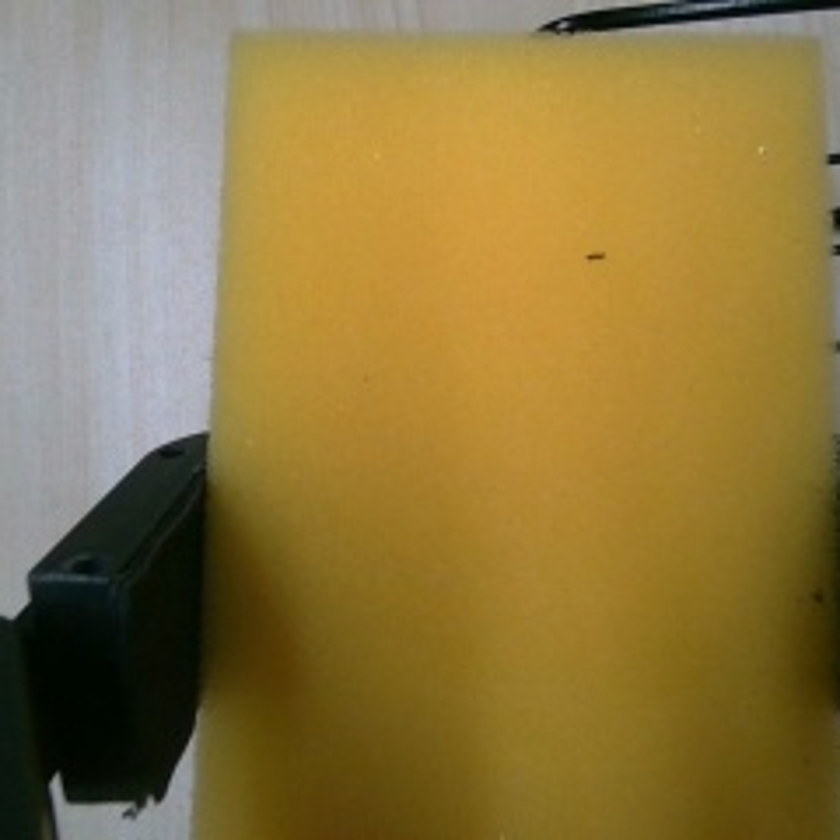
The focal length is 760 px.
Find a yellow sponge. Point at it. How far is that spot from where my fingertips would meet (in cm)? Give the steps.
Where the fingertips would meet: at (485, 463), depth ≈ 11.2 cm
Yellow sponge: at (523, 621), depth ≈ 8.0 cm
Forward = object depth - fingertip depth = 8.0 - 11.2 = -3.2 cm
Right of the fingertips ≈ 0.1 cm
Down from the fingertips ≈ 1.5 cm
Distance = sqrt(forward^2 + right^2 + down^2) = sqrt((-3.2)^2 + 0.1^2 + 1.5^2) = 3.5 cm
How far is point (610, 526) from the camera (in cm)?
8.0
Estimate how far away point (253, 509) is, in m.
0.08
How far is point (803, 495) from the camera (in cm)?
8.2
